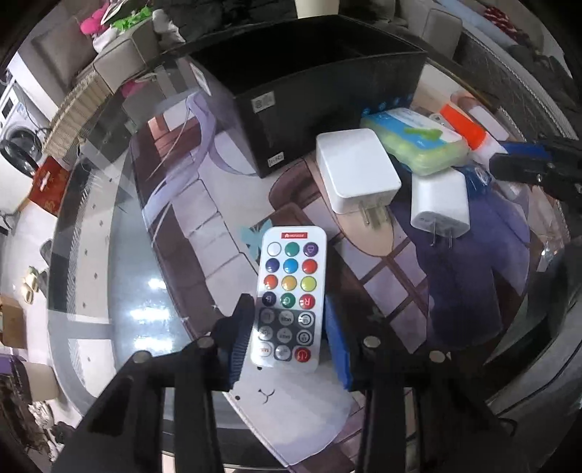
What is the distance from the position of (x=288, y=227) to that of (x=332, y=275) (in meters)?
0.040

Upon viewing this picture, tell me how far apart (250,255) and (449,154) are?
14.8 centimetres

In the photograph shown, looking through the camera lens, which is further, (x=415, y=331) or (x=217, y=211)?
(x=217, y=211)

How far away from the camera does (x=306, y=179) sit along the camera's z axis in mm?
157

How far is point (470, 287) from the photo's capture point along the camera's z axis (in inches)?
4.77

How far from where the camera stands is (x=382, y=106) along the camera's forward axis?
152 millimetres

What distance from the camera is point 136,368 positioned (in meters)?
0.055

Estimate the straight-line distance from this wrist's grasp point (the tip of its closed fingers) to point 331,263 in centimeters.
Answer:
3.4

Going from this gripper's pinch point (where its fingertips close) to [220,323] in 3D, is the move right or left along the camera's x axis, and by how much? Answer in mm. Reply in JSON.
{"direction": "left", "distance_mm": 30}

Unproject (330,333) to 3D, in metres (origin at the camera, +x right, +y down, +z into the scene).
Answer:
(0.020, 0.044, 0.101)

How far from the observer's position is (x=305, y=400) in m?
0.111

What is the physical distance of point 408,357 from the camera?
6.6 cm

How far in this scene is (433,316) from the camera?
11.9 centimetres

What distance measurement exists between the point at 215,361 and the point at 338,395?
85 mm

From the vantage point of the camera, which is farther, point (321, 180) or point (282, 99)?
point (321, 180)

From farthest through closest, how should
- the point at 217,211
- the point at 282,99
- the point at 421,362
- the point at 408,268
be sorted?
the point at 217,211
the point at 408,268
the point at 282,99
the point at 421,362

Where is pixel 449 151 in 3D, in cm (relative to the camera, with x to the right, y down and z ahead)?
(10.2, -5.8, 10.8)

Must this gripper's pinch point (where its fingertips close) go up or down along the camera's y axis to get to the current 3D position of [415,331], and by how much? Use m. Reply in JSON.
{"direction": "down", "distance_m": 0.022}

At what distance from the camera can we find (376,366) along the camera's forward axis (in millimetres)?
63

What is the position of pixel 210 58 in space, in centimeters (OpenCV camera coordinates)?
(-6.9, -16.1, 13.7)

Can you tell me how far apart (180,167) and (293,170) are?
101mm

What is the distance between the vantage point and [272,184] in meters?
0.158

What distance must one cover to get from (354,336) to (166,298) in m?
0.127

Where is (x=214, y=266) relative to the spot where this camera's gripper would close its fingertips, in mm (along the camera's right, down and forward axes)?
(-50, -18, 12)

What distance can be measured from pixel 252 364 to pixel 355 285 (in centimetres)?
8.0

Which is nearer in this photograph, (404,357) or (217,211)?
(404,357)

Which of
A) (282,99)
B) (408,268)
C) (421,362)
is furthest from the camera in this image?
(408,268)
